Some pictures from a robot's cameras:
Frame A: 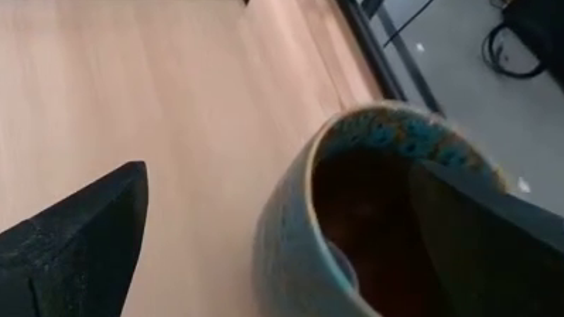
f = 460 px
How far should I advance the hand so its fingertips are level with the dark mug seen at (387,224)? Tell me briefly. Looks like 0.103 metres.
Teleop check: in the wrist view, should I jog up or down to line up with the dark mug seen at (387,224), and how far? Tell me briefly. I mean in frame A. About 0.087 metres down.
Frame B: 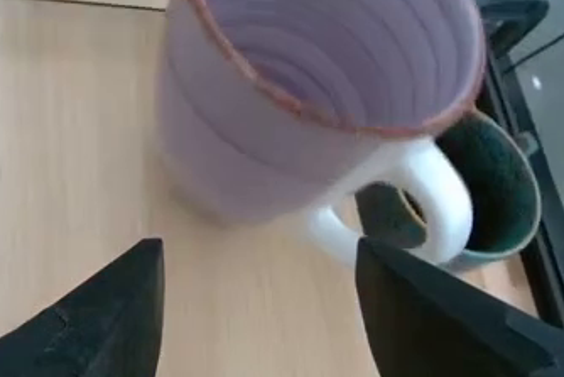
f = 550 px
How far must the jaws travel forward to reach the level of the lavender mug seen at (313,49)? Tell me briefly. About 0.107 metres along the axis.
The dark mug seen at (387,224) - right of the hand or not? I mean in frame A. yes
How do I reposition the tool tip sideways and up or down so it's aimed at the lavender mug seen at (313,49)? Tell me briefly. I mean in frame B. Move the gripper 0.024 metres to the right and 0.025 metres up.
